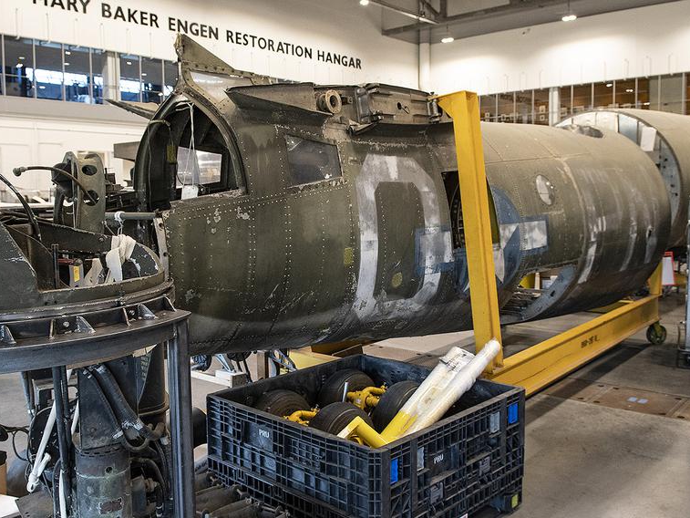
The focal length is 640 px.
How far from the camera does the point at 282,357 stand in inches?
264

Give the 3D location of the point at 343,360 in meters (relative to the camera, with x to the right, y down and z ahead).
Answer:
(-0.02, 0.87, 5.50)

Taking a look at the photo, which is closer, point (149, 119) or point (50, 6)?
point (149, 119)

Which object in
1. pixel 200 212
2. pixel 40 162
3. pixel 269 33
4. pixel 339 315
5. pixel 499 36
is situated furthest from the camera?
pixel 499 36

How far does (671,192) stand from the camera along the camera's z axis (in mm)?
9252

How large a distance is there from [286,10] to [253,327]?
22115 mm

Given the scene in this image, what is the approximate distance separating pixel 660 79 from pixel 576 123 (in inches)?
708

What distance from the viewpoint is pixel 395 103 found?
5.43m

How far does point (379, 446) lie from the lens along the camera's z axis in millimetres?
3921

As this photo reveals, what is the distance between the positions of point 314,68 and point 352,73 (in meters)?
2.52

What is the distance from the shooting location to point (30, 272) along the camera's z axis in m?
2.68

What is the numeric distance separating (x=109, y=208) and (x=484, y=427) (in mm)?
3580

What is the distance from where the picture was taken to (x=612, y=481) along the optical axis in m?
5.34

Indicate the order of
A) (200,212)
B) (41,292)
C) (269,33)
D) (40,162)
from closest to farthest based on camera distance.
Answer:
1. (41,292)
2. (200,212)
3. (40,162)
4. (269,33)

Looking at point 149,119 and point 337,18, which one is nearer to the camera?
point 149,119

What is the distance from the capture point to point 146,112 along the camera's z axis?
18.6 ft

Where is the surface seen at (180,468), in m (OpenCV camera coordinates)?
(-0.76, 0.96, 2.93)

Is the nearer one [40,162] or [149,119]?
[149,119]

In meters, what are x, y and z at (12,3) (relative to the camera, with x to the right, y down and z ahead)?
(-8.63, -6.63, 16.49)

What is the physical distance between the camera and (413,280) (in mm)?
5489

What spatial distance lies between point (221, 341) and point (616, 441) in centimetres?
397

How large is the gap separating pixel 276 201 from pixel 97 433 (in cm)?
207

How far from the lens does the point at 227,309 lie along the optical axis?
4.41 metres
